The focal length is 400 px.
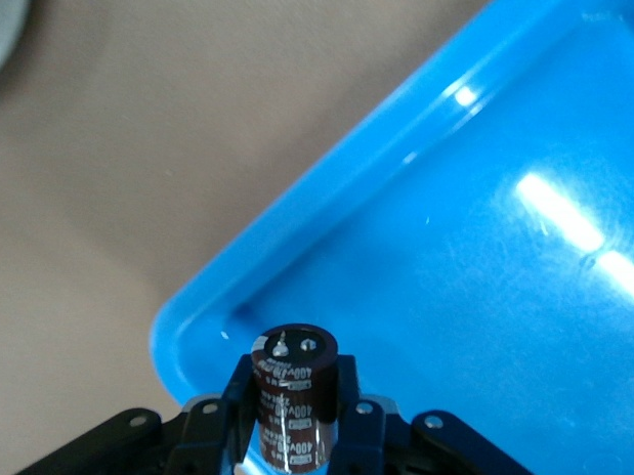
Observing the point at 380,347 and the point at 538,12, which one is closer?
the point at 538,12

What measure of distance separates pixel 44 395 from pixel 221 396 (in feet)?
0.622

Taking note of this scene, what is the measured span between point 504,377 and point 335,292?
8.7 cm

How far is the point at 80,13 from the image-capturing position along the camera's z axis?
17.9 cm

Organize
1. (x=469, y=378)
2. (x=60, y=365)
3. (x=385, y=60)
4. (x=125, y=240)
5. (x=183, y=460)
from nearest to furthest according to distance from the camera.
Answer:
(x=183, y=460), (x=385, y=60), (x=469, y=378), (x=125, y=240), (x=60, y=365)

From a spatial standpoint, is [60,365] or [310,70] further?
[60,365]

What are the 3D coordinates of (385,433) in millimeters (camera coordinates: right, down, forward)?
(19, 54, 108)

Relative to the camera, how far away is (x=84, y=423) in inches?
9.70

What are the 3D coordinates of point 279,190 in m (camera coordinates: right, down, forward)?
(-0.017, -0.021, 0.181)

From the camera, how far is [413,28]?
153mm

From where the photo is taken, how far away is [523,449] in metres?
0.188

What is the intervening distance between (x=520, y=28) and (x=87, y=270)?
226mm

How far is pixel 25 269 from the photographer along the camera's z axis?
224 millimetres

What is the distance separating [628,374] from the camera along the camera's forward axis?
0.169 m

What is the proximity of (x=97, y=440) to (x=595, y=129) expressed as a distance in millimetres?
192

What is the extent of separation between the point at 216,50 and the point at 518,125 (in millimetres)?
128

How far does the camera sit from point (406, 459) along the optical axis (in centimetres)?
10.5

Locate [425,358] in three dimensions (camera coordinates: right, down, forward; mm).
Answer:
(51, 57, 185)

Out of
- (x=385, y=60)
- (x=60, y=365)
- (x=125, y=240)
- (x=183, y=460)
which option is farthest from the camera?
(x=60, y=365)

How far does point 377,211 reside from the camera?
17.2 cm

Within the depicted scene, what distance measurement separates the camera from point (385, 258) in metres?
0.177

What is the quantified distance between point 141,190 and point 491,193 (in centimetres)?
16.2

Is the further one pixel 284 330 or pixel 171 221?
pixel 171 221
